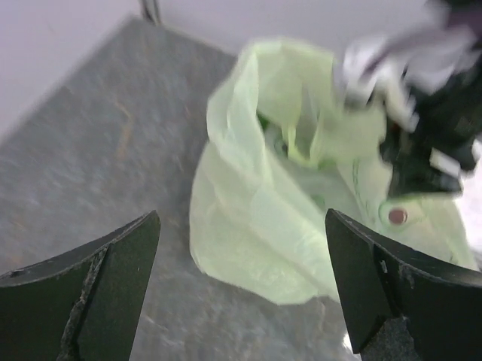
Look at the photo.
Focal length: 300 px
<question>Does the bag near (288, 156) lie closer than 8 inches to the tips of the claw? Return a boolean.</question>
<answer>false</answer>
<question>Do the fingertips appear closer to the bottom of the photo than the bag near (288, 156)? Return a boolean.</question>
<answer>true</answer>
